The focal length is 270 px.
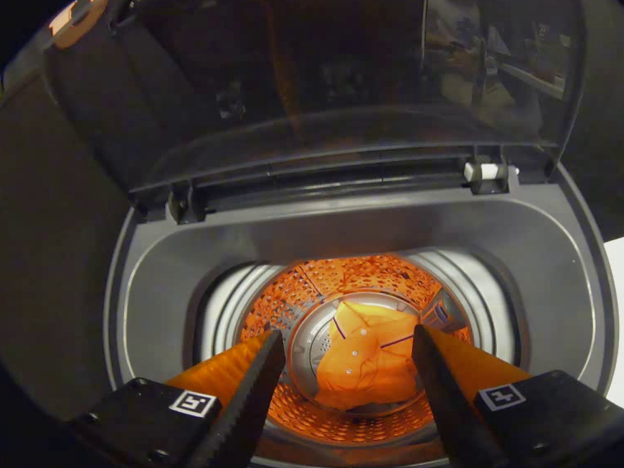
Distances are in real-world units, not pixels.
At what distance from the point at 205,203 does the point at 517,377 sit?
9.71 inches

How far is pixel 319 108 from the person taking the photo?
15.7 centimetres

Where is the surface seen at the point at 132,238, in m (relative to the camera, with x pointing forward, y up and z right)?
(0.212, -0.007, -0.174)

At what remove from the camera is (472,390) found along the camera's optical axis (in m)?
0.070

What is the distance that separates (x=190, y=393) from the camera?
7.4cm

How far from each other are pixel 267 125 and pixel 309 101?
0.116 feet

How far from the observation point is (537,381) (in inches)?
2.11

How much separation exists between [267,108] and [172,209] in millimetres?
119

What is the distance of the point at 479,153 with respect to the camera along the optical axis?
0.556 ft

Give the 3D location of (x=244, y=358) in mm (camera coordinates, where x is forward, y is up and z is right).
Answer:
(120, -73, -37)

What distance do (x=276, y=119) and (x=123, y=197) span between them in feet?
0.594

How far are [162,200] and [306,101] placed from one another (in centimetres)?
16.9

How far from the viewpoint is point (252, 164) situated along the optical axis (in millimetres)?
197

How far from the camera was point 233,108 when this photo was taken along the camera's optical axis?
15.7 centimetres

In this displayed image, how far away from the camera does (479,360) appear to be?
92mm

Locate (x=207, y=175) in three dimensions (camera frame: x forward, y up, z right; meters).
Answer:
(0.205, 0.054, -0.089)

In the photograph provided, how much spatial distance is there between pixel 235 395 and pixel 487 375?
104mm

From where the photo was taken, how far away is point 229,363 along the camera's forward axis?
11.2 centimetres
